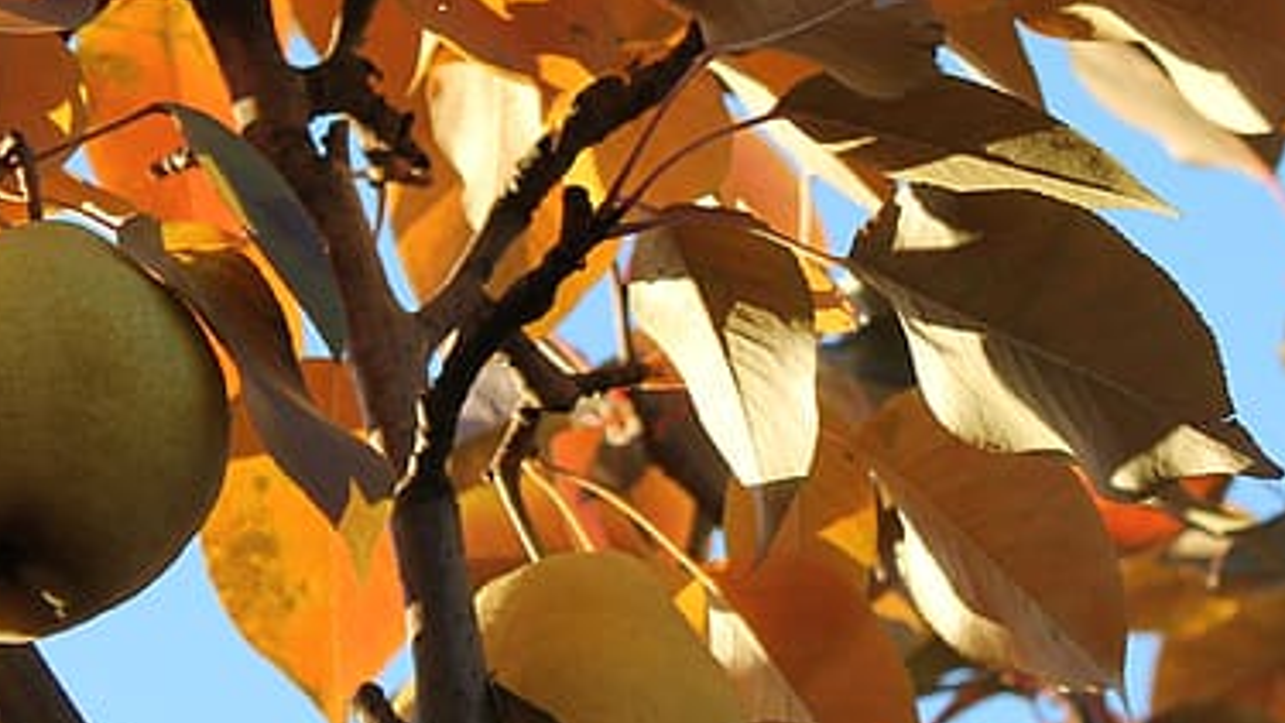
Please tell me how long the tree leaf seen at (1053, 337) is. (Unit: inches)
3.2

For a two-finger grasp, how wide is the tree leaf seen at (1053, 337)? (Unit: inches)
1.7

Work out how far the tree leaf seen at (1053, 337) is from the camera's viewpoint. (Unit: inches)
32.9

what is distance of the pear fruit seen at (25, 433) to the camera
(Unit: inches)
30.0

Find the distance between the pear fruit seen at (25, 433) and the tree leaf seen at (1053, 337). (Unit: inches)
7.5

